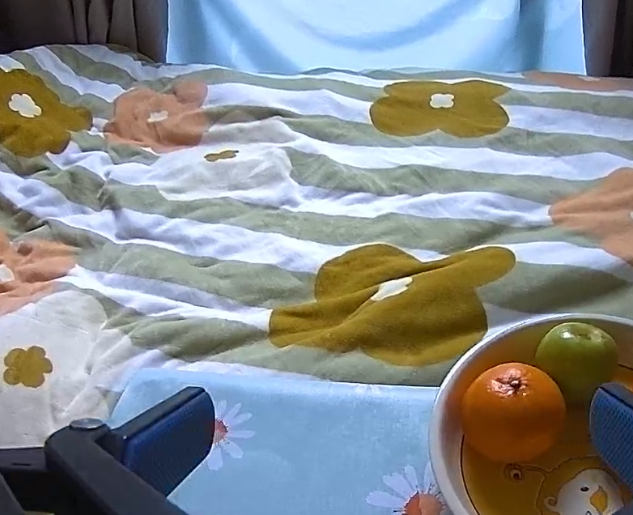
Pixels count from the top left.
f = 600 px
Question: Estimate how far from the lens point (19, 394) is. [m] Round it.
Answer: I'd estimate 0.65 m.

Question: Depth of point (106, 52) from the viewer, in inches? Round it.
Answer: That's 57 in.

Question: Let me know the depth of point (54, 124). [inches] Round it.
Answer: Depth: 45 in.

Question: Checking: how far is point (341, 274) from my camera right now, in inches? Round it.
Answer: Close to 31 in.

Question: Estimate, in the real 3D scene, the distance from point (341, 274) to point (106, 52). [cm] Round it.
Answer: About 104 cm, straight-line.

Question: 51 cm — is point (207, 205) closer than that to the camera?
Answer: no

